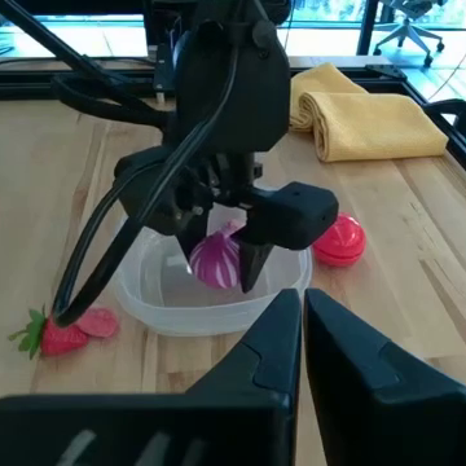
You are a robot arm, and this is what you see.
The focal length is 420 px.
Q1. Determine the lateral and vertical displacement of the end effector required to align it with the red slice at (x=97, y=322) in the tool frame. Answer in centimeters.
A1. 15.2 centimeters to the left and 13.8 centimeters down

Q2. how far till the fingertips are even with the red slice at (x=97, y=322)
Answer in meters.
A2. 0.208 meters

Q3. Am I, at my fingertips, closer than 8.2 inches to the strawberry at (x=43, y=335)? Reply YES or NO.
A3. NO

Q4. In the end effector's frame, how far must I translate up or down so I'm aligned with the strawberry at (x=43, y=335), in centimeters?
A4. 14.0 centimeters down

